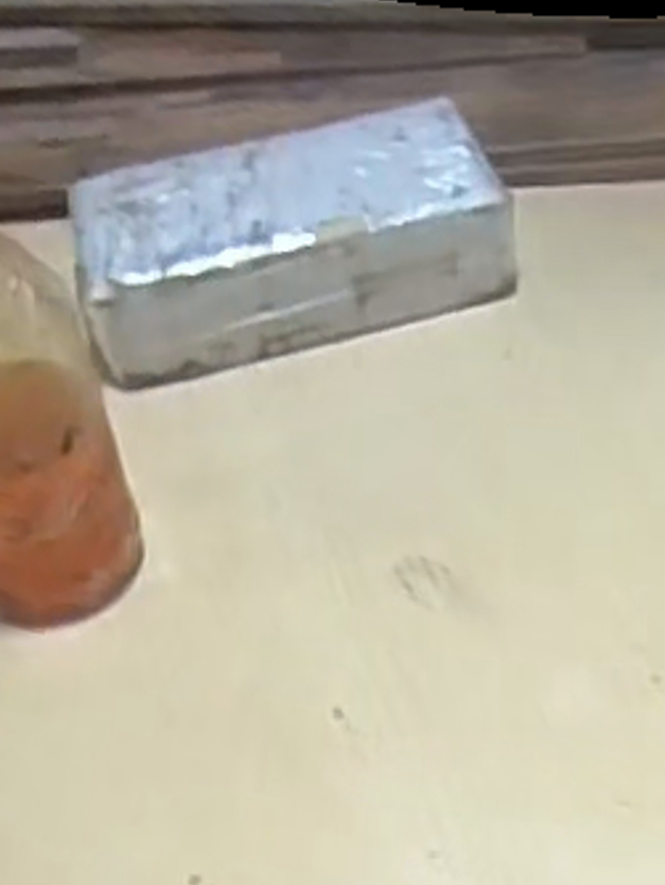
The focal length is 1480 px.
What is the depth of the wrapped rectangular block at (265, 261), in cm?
74.4
